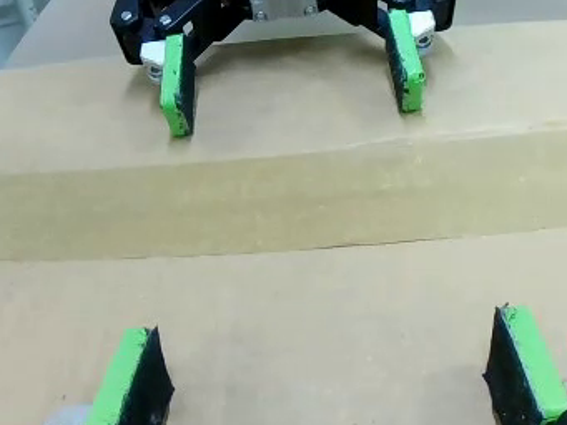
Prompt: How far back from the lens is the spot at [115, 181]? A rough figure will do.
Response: About 22 cm.

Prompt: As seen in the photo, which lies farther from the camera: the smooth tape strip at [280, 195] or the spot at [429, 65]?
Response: The spot at [429, 65].

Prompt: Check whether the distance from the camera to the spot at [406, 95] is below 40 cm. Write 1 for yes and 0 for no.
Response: 1

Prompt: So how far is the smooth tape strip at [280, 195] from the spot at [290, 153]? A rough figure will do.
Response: About 2 cm.

